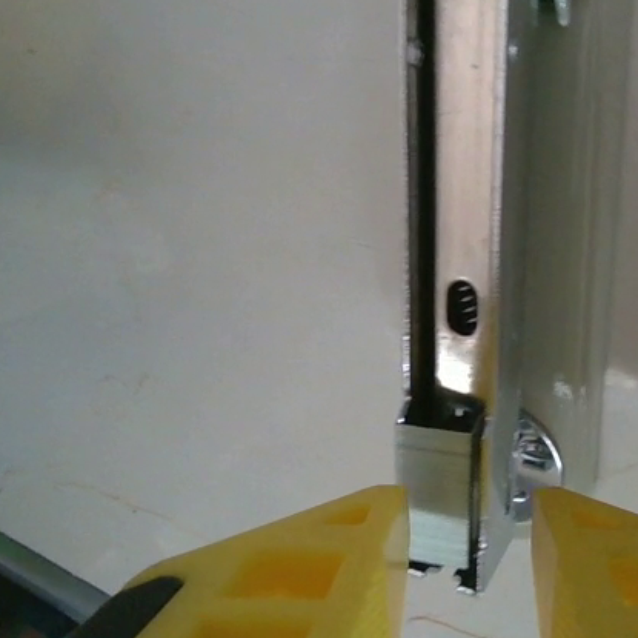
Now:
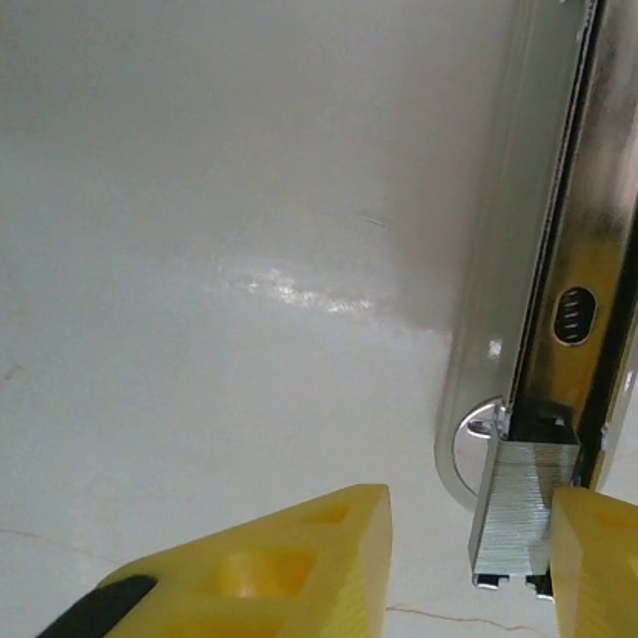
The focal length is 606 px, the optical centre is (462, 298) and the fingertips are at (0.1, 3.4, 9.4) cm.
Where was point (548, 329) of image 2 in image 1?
[442, 321]
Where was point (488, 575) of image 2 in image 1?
[418, 563]
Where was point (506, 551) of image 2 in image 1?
[437, 540]
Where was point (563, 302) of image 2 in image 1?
[454, 295]
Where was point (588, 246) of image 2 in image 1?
[461, 242]
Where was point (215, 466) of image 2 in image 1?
[280, 466]
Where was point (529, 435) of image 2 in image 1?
[429, 421]
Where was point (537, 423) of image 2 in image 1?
[446, 414]
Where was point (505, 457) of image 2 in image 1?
[409, 442]
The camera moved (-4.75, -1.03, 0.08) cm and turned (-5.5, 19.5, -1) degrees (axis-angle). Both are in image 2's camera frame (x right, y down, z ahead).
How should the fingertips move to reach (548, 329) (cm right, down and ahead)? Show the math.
Same point in image 1: (442, 321)
Lens distortion: small
Without the rotation = (442, 321) rotated by (5.5, -19.5, 1) degrees = (224, 259)
Parallax in x = 224 - 548 = -324 px
Pixels from centre = 224 - 462 = -238 px
Depth = (focal length · move right - pixels from centre · move ahead) / parallax = (606 · (-4.75) - (-238) · 0.08) / (-324) = (-2878.5 - (-19.04)) / (-324) = -2859.46 / (-324) = 8.8 cm
Right of the camera = (x - centre x) · depth / focal length = (548 - 462) · 8.8 / 606 = 1.2 cm
Down from the camera = (y - centre y) · depth / focal length = (329 - 298) · 8.8 / 606 = 0.5 cm
From the fingertips = (right, down, depth) - fingertips = (1.2, 0.5, 8.8) - (0.1, 3.4, 9.4) = (1.1, -2.9, -0.6) cm
Between the fingers? no
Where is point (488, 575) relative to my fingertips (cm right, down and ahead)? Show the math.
Same point in image 1: (418, 563)
Lens distortion: small
Without the rotation = (418, 563) rotated by (5.5, -19.5, 1) degrees = (198, 513)
Parallax in x = 198 - 488 = -290 px
Pixels from centre = 198 - 462 = -264 px
Depth = (focal length · move right - pixels from centre · move ahead) / parallax = (606 · (-4.75) - (-264) · 0.08) / (-290) = (-2878.5 - (-21.12)) / (-290) = -2857.38 / (-290) = 9.9 cm
Right of the camera = (x - centre x) · depth / focal length = (488 - 462) · 9.9 / 606 = 0.4 cm
Down from the camera = (y - centre y) · depth / focal length = (575 - 298) · 9.9 / 606 = 4.5 cm
From the fingertips = (right, down, depth) - fingertips = (0.4, 4.5, 9.9) - (0.1, 3.4, 9.4) = (0.3, 1.1, 0.5) cm
Between the fingers? maybe
